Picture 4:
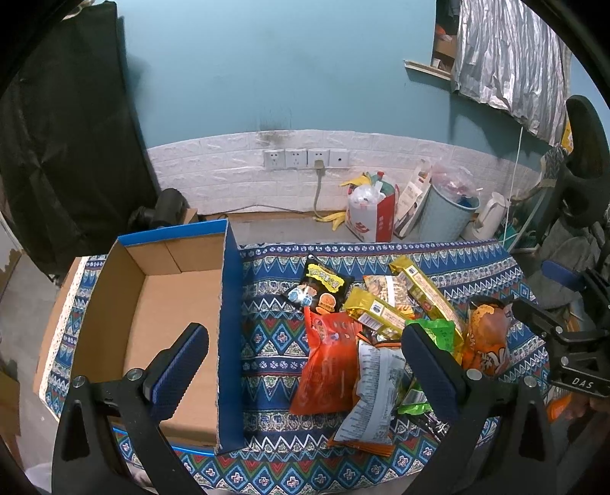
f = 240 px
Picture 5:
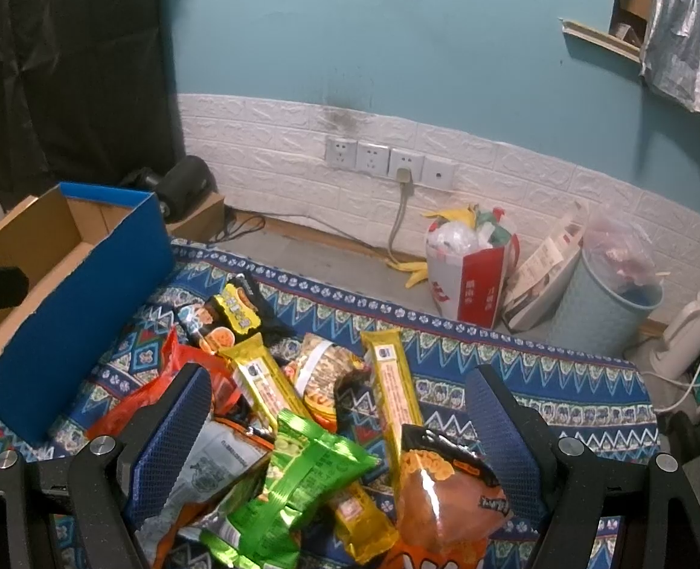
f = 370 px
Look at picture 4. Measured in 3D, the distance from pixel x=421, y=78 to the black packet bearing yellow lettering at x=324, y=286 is 82.6 centimeters.
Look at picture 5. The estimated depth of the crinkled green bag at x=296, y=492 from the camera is 21.2 centimeters.
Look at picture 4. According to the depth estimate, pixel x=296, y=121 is 73.8 centimeters from the camera.
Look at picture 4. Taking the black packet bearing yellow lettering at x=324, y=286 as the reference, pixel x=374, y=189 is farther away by 42.8 centimeters.
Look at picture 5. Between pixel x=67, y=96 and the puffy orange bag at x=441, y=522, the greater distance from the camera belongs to pixel x=67, y=96.
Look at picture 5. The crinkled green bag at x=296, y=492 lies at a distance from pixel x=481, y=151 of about 79.4 centimeters.
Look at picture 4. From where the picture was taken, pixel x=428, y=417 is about 22.5 centimeters away.
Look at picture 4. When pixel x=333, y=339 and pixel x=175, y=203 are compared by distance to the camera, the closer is pixel x=333, y=339.
